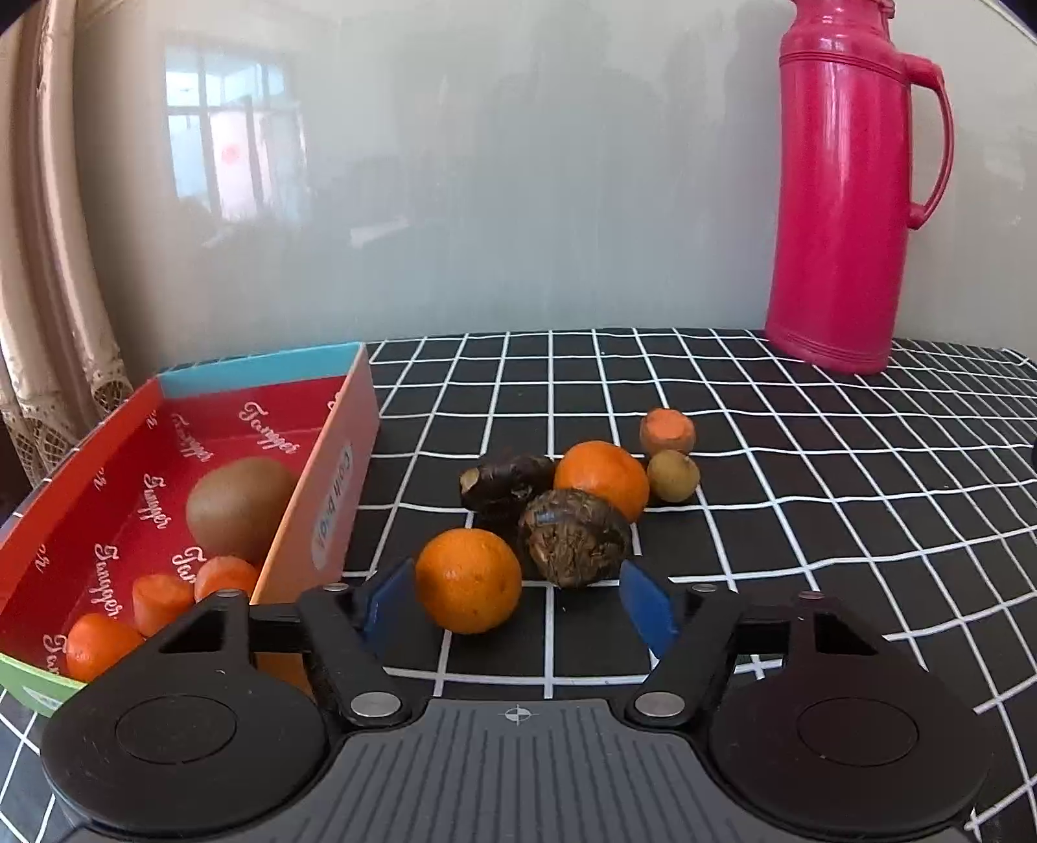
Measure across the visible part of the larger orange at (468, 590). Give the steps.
Actual size ≈ 3.8 cm
Endpoints: (468, 528), (468, 633)
Size in the image = 633 - 528 = 105 px
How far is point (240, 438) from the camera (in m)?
0.301
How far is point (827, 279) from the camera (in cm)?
33.2
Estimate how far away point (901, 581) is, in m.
0.169
